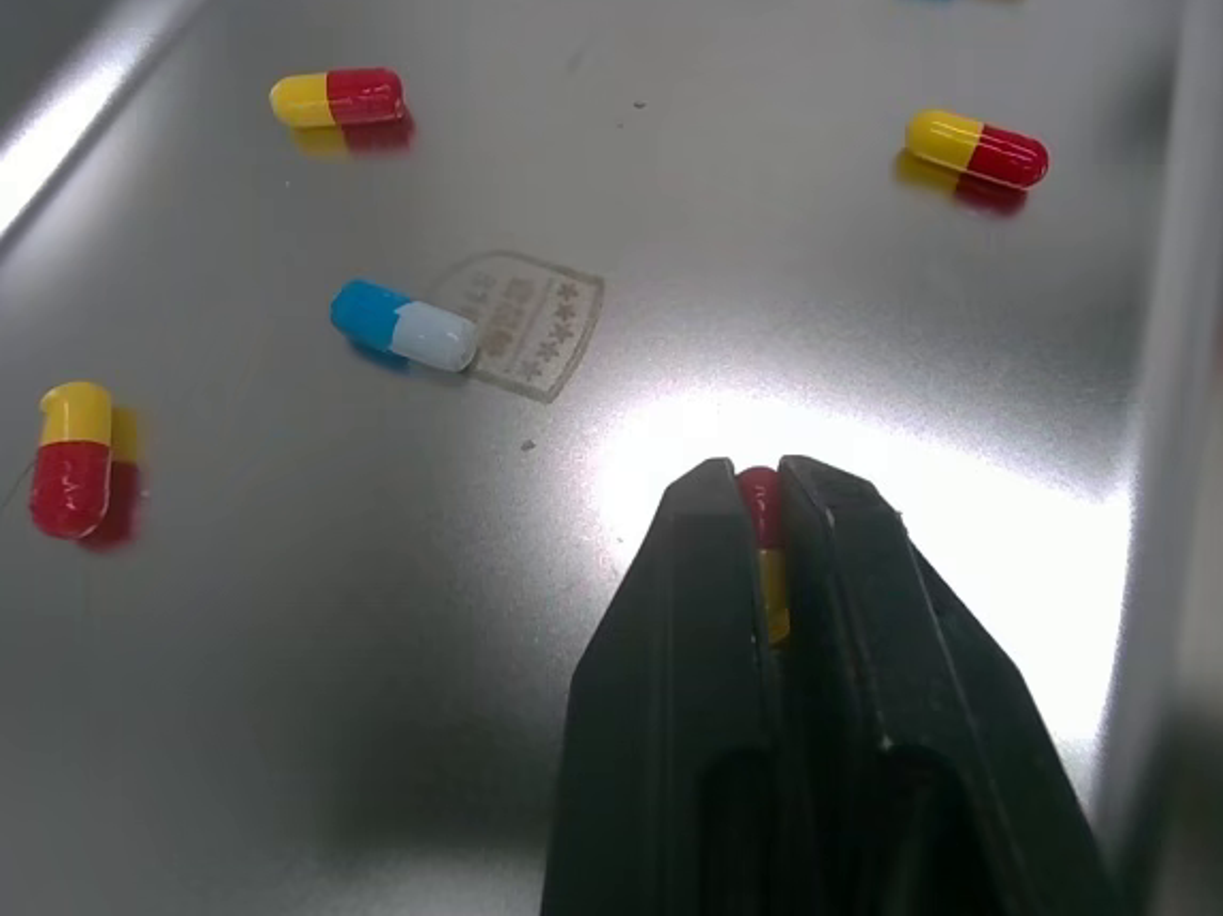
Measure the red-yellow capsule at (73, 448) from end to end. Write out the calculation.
Physical size: about 2.0 cm
Edge pixels: (65, 536), (80, 383)
Apparent size = sqrt((80 - 65)^2 + (536 - 383)^2) = 154 px
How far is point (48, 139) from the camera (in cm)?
12.5
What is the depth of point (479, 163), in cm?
12.7
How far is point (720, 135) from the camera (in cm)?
12.9
